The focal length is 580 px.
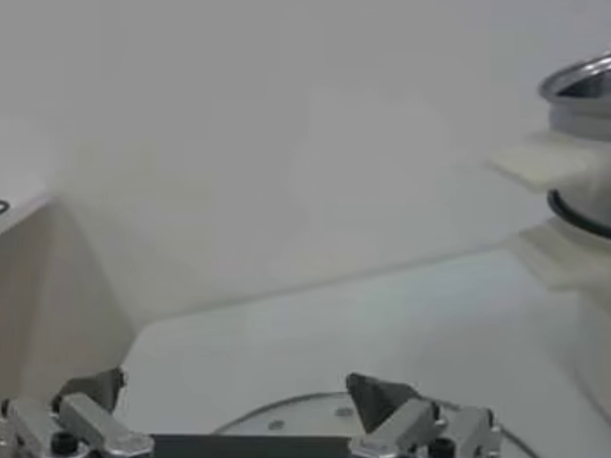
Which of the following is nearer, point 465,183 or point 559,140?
point 559,140

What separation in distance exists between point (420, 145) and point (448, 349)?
0.841 ft

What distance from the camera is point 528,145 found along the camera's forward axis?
1.224ft

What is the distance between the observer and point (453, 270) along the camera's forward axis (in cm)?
68.6

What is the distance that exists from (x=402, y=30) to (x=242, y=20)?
0.178 meters

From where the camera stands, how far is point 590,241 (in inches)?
13.66

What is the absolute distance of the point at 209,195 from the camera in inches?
27.98

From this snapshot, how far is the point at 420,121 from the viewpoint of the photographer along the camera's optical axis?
0.684 metres

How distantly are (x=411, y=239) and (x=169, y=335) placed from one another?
31.6 centimetres

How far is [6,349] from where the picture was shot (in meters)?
0.773

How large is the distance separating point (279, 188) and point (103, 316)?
30.0cm

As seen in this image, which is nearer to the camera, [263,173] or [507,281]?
[507,281]

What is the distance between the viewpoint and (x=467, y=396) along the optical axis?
464mm

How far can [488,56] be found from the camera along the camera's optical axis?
667 mm

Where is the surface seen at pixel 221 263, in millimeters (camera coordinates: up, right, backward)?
(-45, -108, -730)

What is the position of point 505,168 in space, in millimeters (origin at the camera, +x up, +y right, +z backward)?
(35, 114, -356)

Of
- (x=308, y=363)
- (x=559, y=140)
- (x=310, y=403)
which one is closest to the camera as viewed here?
(x=559, y=140)

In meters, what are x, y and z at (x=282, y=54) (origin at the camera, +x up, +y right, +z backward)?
(0.199, -0.028, -0.669)

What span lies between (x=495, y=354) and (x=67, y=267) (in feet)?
1.753

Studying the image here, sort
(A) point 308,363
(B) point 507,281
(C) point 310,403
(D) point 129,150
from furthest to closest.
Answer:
(D) point 129,150 → (B) point 507,281 → (A) point 308,363 → (C) point 310,403

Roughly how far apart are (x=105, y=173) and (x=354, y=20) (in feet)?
1.144

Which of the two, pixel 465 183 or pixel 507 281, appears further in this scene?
pixel 465 183

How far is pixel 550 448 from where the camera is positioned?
0.397 meters
